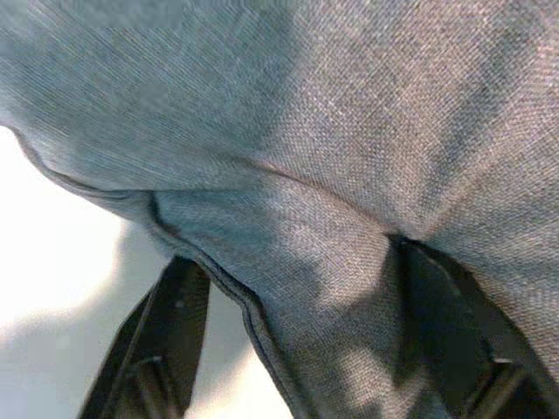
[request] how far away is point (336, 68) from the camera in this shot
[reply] 6.5 cm
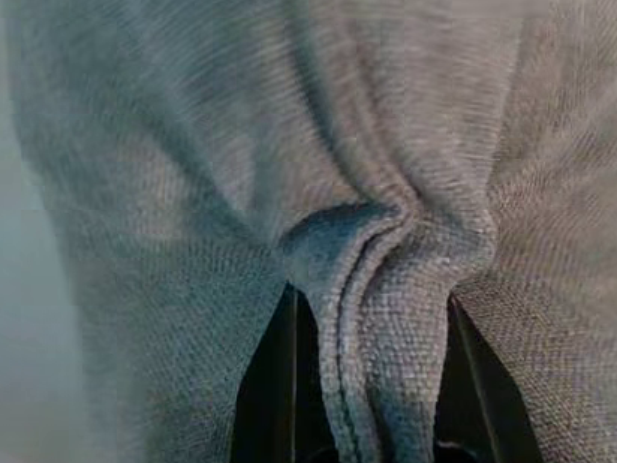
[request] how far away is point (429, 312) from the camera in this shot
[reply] 7.2 cm
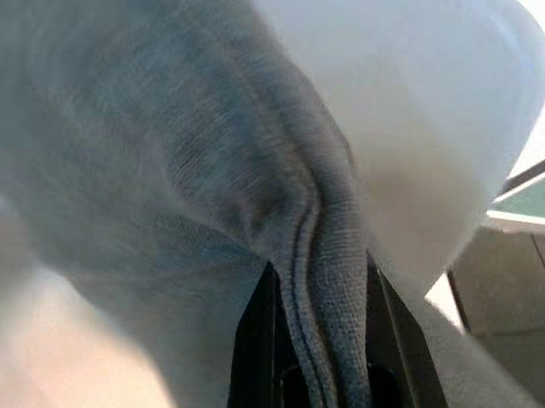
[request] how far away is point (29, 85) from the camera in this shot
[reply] 13.6 cm
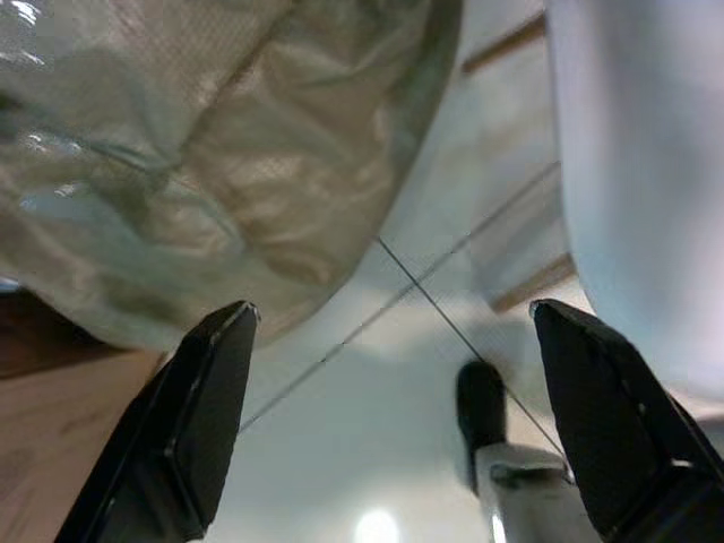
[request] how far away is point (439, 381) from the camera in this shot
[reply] 66.8 cm
